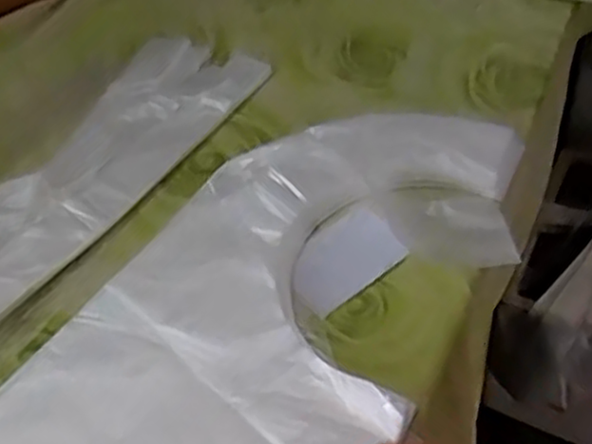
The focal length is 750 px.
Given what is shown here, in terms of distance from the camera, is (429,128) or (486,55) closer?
(429,128)

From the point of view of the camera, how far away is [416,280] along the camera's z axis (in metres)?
0.497

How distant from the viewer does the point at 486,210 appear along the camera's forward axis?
536mm

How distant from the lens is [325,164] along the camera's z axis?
1.717ft

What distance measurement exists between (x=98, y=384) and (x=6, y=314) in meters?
0.089

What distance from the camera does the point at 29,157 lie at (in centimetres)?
59.3

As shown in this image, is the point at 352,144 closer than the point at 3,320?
No

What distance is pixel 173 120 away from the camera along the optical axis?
2.018 feet

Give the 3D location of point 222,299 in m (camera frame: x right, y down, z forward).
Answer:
(-0.045, 0.049, 0.479)

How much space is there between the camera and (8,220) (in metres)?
0.546

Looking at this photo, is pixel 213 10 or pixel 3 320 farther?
pixel 213 10

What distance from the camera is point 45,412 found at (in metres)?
0.436

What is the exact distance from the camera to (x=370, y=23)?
704 millimetres

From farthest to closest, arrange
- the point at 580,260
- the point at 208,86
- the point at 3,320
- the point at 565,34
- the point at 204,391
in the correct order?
1. the point at 580,260
2. the point at 565,34
3. the point at 208,86
4. the point at 3,320
5. the point at 204,391

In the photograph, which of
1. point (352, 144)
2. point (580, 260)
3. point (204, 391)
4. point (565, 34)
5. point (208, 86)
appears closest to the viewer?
point (204, 391)

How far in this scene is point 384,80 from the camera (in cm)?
66.1

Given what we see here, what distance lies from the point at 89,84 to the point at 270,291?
0.286 m

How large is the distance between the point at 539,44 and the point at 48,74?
17.14 inches

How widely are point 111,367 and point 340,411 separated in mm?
138

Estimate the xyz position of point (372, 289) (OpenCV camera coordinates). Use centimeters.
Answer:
(5.1, 4.5, 49.6)

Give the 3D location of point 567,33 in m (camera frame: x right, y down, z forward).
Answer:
(0.270, -0.187, 0.716)

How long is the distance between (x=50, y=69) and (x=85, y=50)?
0.128 ft

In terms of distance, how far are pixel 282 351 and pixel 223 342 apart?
3.8cm
